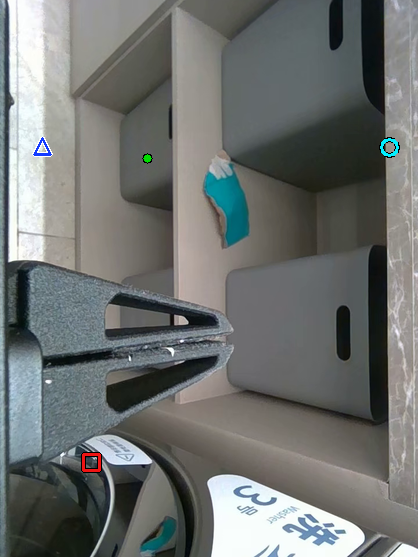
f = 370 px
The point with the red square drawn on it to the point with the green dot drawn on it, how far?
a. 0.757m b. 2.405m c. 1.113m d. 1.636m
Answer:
a
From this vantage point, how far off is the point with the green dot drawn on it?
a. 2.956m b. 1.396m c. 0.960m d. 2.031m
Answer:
c
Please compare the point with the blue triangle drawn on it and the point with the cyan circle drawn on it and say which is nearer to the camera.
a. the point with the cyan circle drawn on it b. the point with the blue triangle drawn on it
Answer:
a
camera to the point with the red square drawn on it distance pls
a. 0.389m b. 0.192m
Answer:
a
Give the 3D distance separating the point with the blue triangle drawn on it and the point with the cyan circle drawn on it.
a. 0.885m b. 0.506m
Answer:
a
